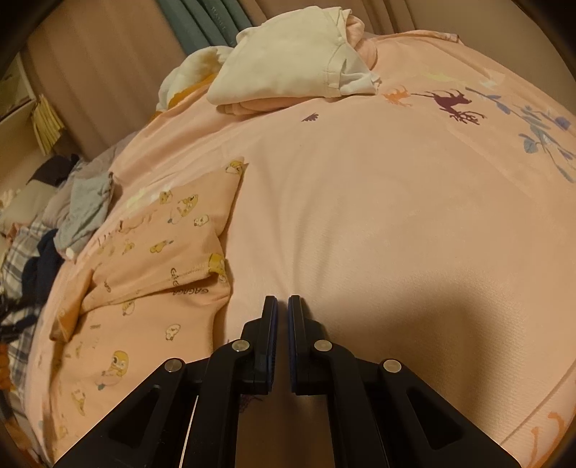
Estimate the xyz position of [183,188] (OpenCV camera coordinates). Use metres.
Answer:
(-0.133, -0.075, 0.254)

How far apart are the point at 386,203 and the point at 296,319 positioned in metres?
0.08

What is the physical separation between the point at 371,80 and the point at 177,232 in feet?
1.03

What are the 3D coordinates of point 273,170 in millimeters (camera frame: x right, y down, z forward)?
(-13, -69, 192)

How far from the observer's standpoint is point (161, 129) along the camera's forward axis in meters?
0.42

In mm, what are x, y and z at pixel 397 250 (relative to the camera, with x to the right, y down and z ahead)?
(54, 2, 100)

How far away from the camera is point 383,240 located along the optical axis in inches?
4.20

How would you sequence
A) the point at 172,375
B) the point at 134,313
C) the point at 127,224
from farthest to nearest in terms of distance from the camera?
the point at 127,224, the point at 134,313, the point at 172,375

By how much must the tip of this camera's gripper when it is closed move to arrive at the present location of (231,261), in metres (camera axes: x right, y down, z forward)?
(-0.038, -0.027, 0.012)

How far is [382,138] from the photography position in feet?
0.53

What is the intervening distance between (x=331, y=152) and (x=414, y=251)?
117 millimetres

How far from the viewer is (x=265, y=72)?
10.56 inches

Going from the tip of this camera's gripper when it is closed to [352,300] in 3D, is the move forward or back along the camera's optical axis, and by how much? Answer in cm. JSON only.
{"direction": "back", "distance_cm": 3.4}

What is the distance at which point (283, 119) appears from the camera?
264 mm

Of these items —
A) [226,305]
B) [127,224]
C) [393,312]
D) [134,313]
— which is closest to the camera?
[393,312]

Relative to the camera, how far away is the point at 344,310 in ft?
0.31

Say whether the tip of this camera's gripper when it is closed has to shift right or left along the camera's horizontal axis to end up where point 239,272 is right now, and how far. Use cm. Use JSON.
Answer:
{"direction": "left", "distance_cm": 3.1}

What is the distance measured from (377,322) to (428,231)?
0.178 feet

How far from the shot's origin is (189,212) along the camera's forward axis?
0.662 ft

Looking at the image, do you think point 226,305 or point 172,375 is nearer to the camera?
point 172,375

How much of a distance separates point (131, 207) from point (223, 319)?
350 millimetres

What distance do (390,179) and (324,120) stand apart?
13.9 centimetres

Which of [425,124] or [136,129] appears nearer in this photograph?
[425,124]

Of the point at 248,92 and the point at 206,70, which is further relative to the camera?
the point at 206,70

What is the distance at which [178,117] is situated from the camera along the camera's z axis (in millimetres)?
411

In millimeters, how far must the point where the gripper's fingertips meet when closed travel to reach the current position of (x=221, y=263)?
51

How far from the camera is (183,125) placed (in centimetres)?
39.5
